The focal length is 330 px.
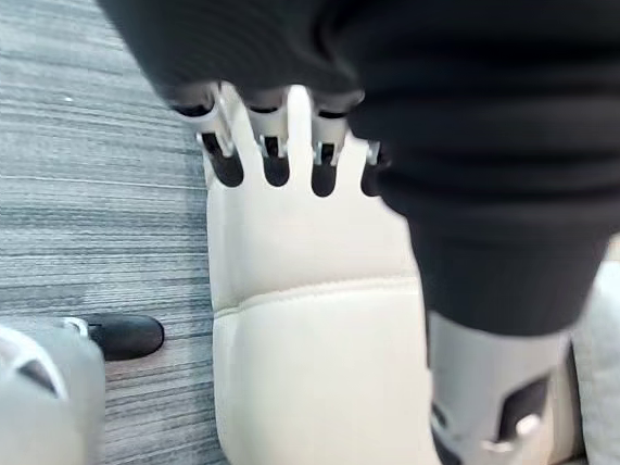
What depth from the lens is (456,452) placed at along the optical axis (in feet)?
0.220

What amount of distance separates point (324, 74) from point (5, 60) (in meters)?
0.743

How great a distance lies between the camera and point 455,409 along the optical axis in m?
0.064

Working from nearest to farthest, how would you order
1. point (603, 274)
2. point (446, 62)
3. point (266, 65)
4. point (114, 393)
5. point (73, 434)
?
point (446, 62) → point (266, 65) → point (73, 434) → point (603, 274) → point (114, 393)

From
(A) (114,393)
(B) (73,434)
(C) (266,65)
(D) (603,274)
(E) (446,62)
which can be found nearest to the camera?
(E) (446,62)

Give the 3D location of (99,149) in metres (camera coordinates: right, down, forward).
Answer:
(-0.352, -0.138, 0.575)

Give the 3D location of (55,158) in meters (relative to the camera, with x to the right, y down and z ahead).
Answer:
(-0.407, -0.118, 0.551)

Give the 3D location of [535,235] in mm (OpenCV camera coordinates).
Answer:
(32, 0, 45)

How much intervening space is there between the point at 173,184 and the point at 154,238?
4.06 inches

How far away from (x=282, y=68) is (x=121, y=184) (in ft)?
1.967

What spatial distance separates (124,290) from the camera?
53.6cm

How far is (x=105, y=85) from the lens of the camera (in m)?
0.602

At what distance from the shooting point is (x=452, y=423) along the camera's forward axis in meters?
0.066

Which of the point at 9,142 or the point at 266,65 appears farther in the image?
the point at 9,142

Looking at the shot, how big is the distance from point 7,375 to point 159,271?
0.421 m

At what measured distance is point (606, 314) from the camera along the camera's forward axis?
0.329m

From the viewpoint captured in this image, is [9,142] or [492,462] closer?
[492,462]

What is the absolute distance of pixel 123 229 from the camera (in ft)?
1.827

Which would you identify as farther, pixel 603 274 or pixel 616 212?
pixel 603 274

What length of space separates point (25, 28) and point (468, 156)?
0.804 meters

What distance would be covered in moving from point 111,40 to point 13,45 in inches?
5.78

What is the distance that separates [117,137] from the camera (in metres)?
0.588

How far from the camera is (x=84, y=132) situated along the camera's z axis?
1.881 ft
